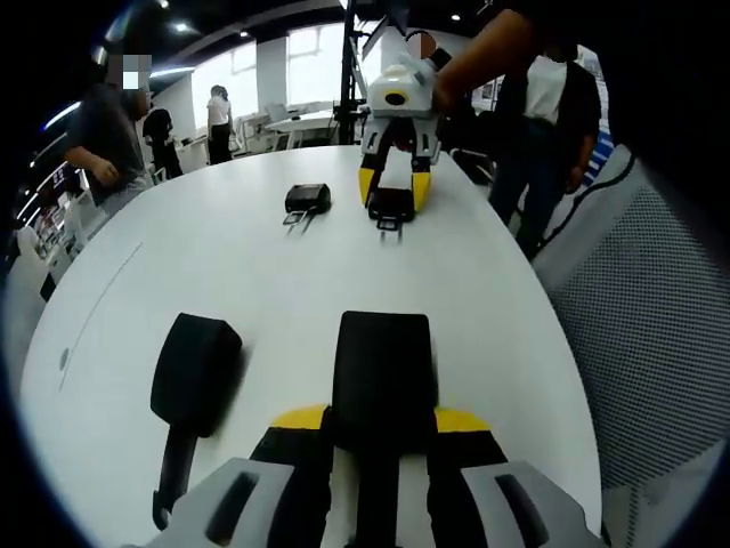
what is distance between pixel [315, 385] and pixel [278, 190]
(A) 0.32 m
(B) 0.21 m
Answer:
(A)
Depth to pixel [353, 90], please.
(A) 1.24 m
(B) 0.67 m
(C) 0.36 m
(D) 0.19 m
Answer:
(B)
Guess how far pixel [292, 383] is from the lens.
(A) 0.13 m
(B) 0.06 m
Answer:
(A)
Is the separation between pixel [278, 190] and the camera under 0.57 m?
(A) No
(B) Yes
Answer:
(B)
Pixel [575, 323]: how much farther than pixel [315, 385]?
(A) 0.18 m
(B) 0.04 m
(C) 0.37 m
(D) 0.08 m
Answer:
(B)
